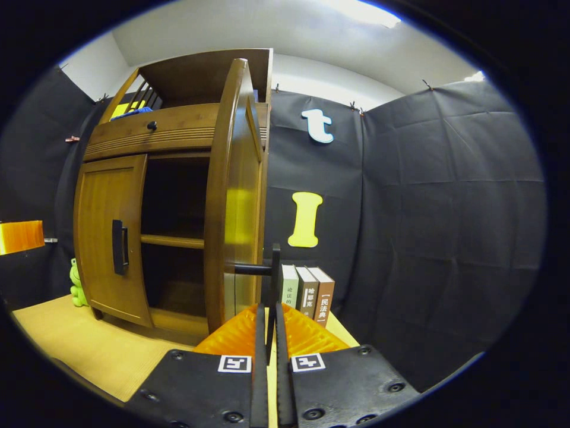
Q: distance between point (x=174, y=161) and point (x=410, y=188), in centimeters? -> 95.9
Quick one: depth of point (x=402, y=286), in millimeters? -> 716
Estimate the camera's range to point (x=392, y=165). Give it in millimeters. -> 885
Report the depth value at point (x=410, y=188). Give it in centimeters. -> 77.2
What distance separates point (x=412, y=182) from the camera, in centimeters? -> 76.1
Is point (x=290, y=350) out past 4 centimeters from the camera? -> yes
